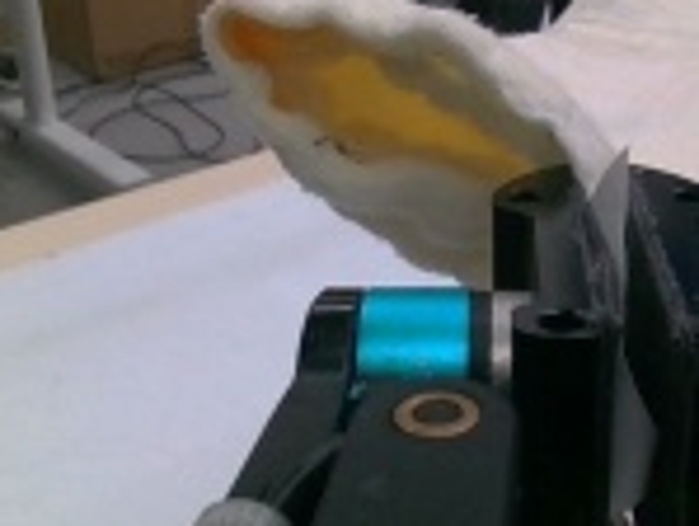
depth to the cloth located at (677,39)	257 mm.
pixel (218,176) depth estimate	598 mm.
the cloth located at (677,39) → pixel (218,176) length	377 mm.
spatial distance pixel (387,260) to pixel (86,293)	132 mm.
range offset pixel (185,255) behind pixel (105,486)	130 mm.
est. distance pixel (86,72) to pixel (68,21)	127 mm.
